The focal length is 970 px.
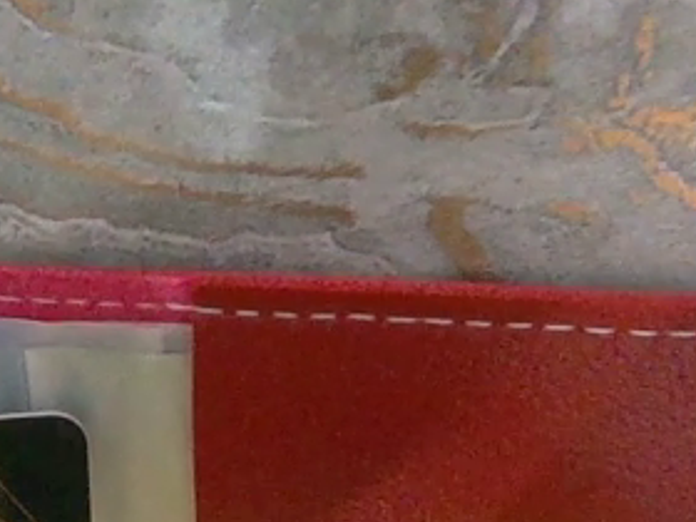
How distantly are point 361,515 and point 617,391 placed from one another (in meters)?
0.024

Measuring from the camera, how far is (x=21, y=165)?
3.13 inches

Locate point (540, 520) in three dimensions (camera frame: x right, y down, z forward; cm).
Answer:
(1.6, 2.3, 8.5)

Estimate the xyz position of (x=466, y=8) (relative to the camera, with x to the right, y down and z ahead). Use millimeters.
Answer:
(8, -19, 76)

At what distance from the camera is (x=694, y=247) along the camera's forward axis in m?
0.081

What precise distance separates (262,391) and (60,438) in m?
0.018

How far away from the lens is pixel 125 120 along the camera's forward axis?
3.09 inches

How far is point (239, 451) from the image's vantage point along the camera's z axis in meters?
0.083

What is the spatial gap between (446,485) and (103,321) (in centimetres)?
3.3

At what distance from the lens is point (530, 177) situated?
8.0cm

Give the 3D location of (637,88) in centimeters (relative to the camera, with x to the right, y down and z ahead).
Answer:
(2.1, -1.3, 7.8)

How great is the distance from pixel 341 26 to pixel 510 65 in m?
0.013

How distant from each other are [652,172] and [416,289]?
2.0 cm

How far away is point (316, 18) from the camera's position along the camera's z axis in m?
0.076

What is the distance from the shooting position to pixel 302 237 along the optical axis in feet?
0.266

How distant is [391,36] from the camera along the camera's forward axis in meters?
0.077

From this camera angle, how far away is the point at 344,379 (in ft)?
0.270
